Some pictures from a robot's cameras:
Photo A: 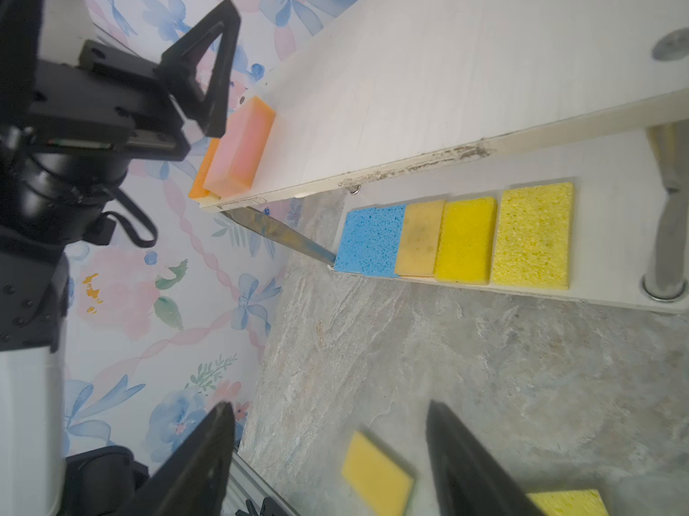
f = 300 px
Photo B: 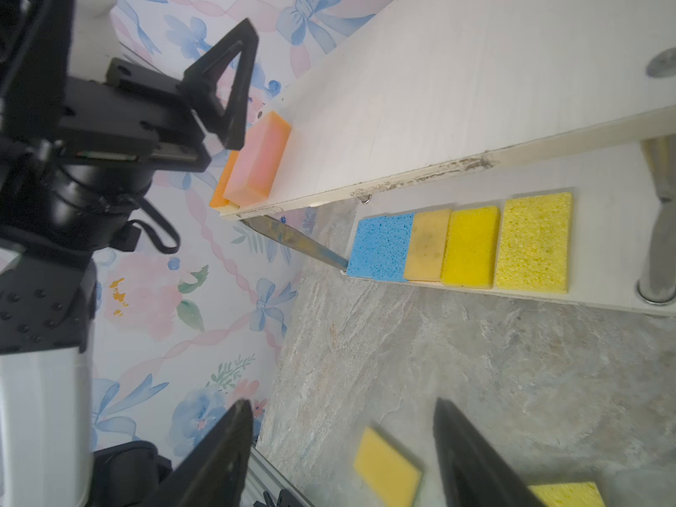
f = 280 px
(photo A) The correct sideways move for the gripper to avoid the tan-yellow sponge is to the left.
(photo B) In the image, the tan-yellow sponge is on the right.
